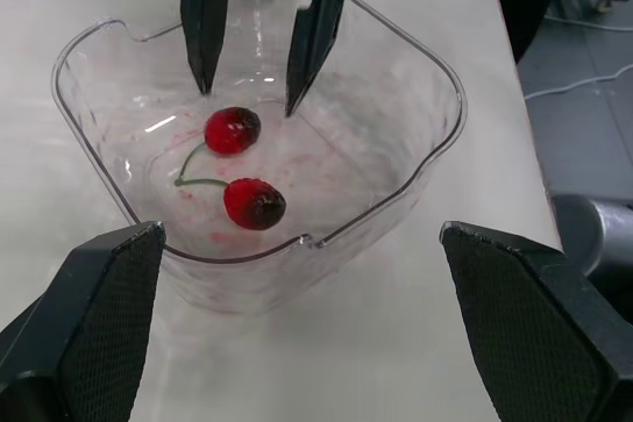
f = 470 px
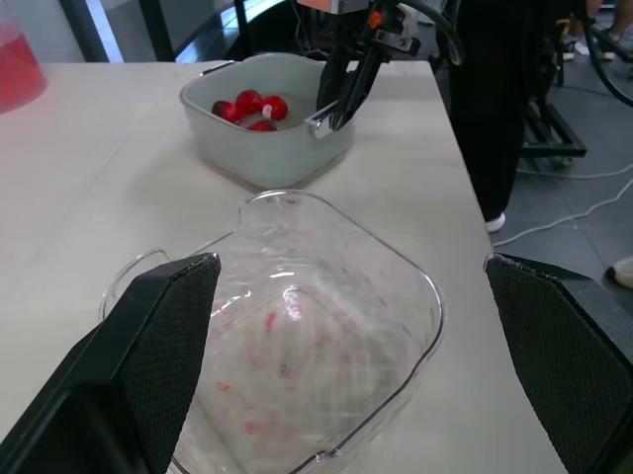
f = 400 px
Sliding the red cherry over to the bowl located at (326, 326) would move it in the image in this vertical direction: down.
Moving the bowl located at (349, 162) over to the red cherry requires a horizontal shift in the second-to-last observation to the left.
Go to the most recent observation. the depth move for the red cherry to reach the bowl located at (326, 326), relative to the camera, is closer
